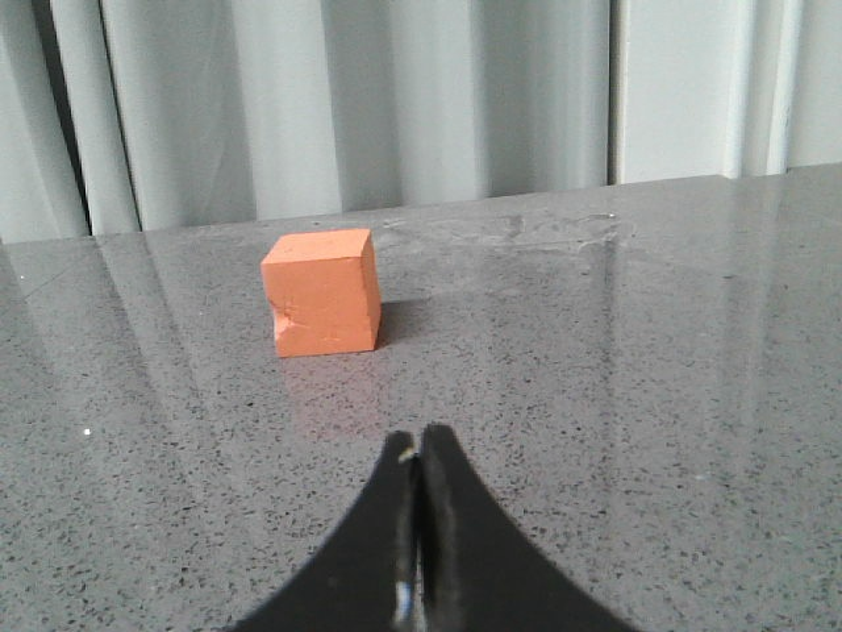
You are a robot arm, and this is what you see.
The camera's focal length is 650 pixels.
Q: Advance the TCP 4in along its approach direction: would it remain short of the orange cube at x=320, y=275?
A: Yes.
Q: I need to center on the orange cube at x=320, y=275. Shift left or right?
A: Left, as far as I can tell.
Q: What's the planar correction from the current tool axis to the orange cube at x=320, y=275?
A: Go 2.4in left and 1.9in down.
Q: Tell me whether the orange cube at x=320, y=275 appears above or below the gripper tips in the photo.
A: In the photo, the orange cube at x=320, y=275 is above the gripper tips.
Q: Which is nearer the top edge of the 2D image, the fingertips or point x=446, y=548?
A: The fingertips are closer to the top edge than point x=446, y=548.
